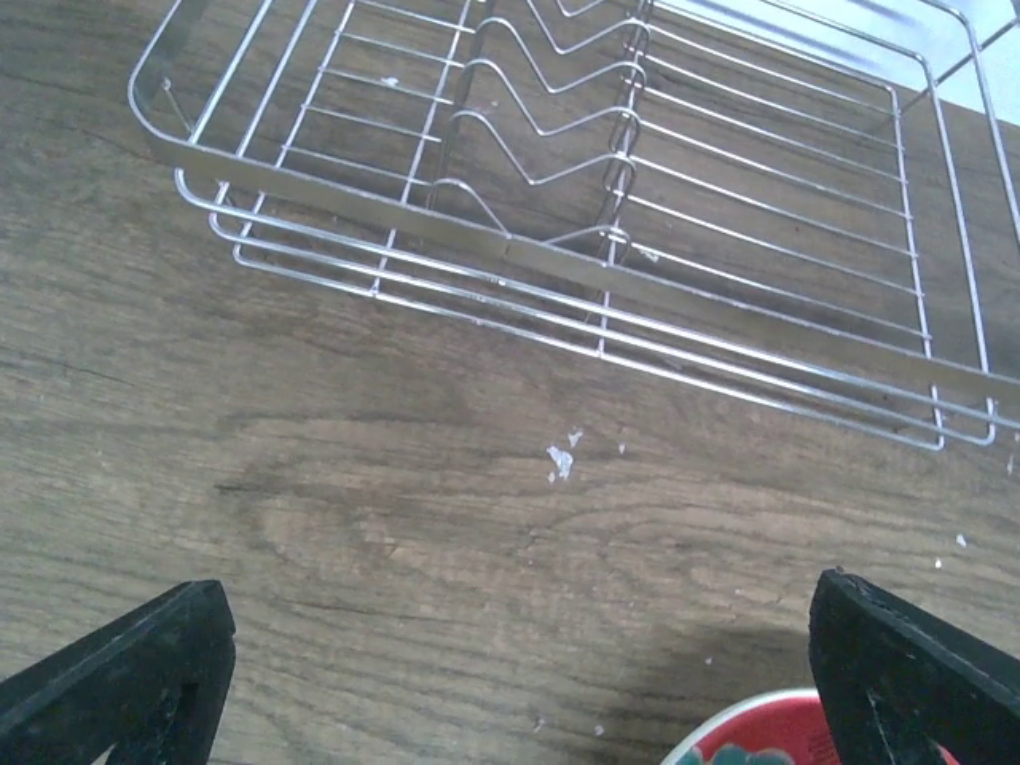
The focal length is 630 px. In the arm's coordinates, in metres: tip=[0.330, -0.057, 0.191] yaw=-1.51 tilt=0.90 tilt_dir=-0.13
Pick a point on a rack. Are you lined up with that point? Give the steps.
Rack: pixel (606, 207)
Going straight down, the gripper lands at: (420, 657)
Offset right in the image ≈ 0.096 m
Offset up in the image ≈ 0.246 m
Image right, in the arm's axes = (cos(yaw), sin(yaw)) = (cos(-1.51), sin(-1.51)) = (0.061, -0.998)
Image up, in the arm's axes = (-sin(yaw), cos(yaw)) = (0.998, 0.061)
Move = offset right × image right + offset up × image up = 0.096 × (0.061, -0.998) + 0.246 × (0.998, 0.061) = (0.251, -0.081) m
Goal = tip + move = (0.330, -0.057) + (0.251, -0.081) = (0.581, -0.138) m
Distance to move = √(0.251² + (-0.081)²) = 0.264 m
Lined up (within 0.02 m)? 0.264 ≥ 0.02, so no
